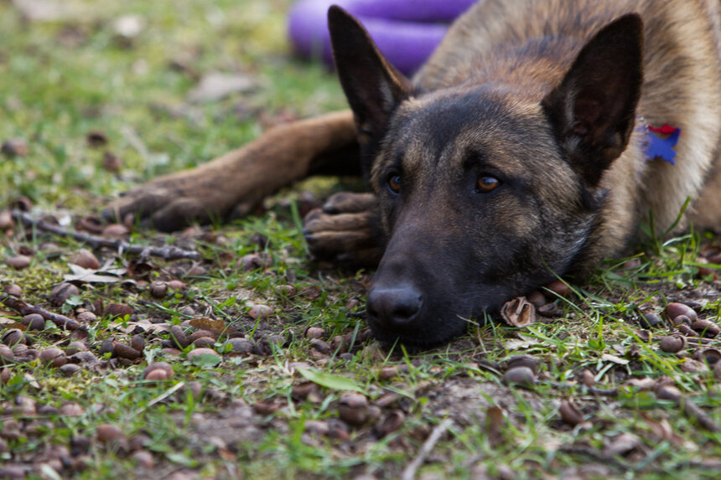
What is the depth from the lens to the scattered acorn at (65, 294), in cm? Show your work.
Opposite edges: (49, 301), (75, 285)
Actual span across the view ≈ 13.8 cm
Span in pixels = √((75 - 49)² + (301 - 285)²) = 31 px
Focal length ≈ 710 px
Distance from the camera = focal length · actual span / span in pixels = 710 · 13.8 / 31 = 316.1 cm
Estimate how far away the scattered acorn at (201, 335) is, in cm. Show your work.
Opposite edges: (188, 338), (215, 336)
Actual span across the view ≈ 11.3 cm
Span in pixels = √((215 - 188)² + (338 - 336)²) = 27 px
Distance from the camera = focal length · actual span / span in pixels = 710 · 11.3 / 27 = 297.1 cm
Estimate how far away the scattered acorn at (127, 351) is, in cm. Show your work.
Opposite edges: (113, 348), (140, 356)
Actual span across the view ≈ 10.8 cm
Span in pixels = √((140 - 113)² + (356 - 348)²) = 28 px
Distance from the camera = focal length · actual span / span in pixels = 710 · 10.8 / 28 = 273.9 cm
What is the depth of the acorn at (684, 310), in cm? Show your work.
Opposite edges: (664, 310), (697, 313)
Actual span across the view ≈ 13.6 cm
Span in pixels = √((697 - 664)² + (313 - 310)²) = 33 px
Distance from the camera = focal length · actual span / span in pixels = 710 · 13.6 / 33 = 292.6 cm
